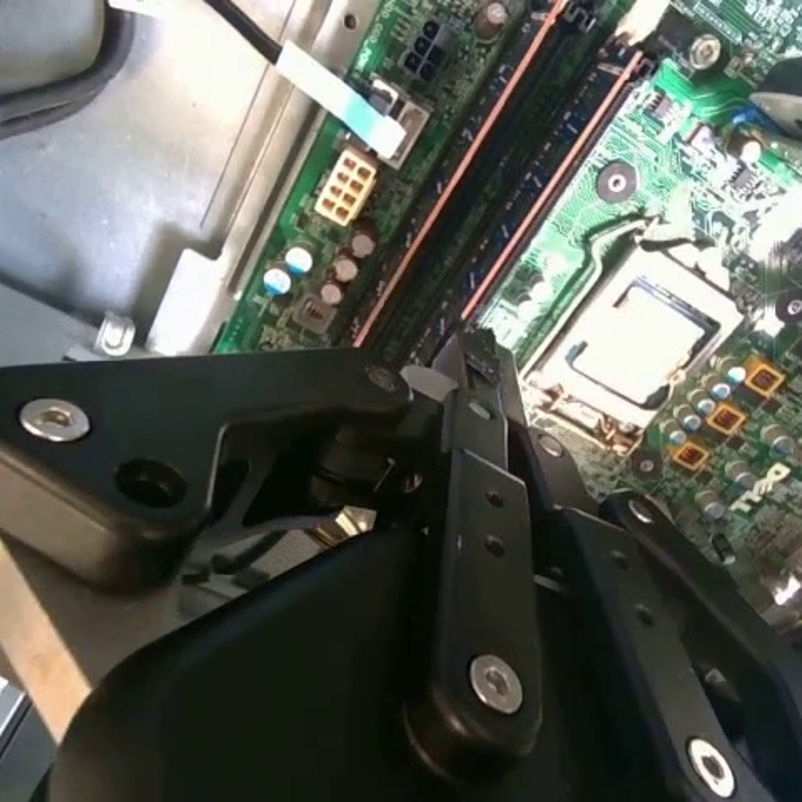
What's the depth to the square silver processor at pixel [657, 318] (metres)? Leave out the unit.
0.211
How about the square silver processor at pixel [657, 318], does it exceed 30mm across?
Yes.
